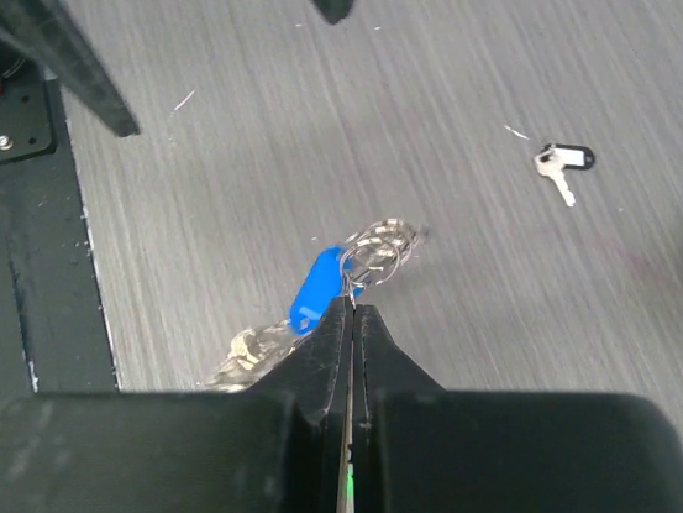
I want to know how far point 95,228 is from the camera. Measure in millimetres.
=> It's 397 mm away.
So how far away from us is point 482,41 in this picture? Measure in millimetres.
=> Close to 440 mm.
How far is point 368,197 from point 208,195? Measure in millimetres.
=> Just about 133 mm.
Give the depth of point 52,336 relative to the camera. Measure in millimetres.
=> Looks like 377 mm.
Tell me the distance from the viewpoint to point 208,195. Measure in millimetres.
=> Around 404 mm.
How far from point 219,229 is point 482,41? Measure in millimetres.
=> Somewhere around 293 mm.
